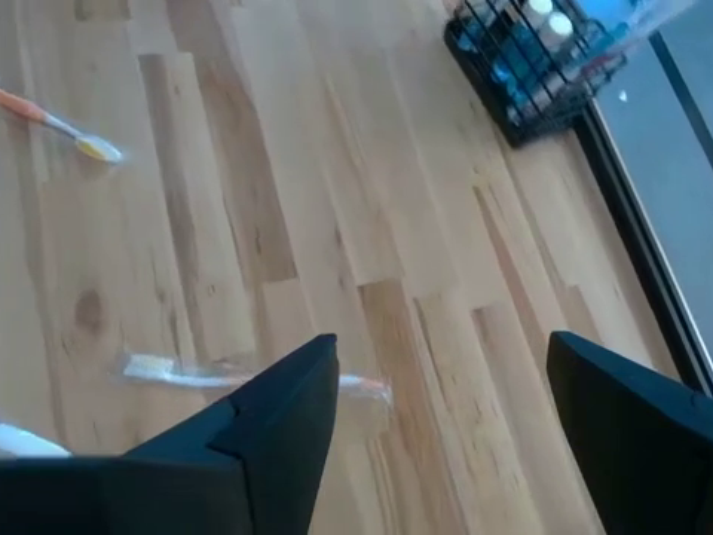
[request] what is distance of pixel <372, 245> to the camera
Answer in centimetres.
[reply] approx. 42.0 cm
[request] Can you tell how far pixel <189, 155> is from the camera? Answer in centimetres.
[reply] approx. 42.1 cm
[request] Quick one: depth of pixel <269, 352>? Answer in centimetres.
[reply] approx. 38.0 cm
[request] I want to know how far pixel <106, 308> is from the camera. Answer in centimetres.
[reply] approx. 37.4 cm
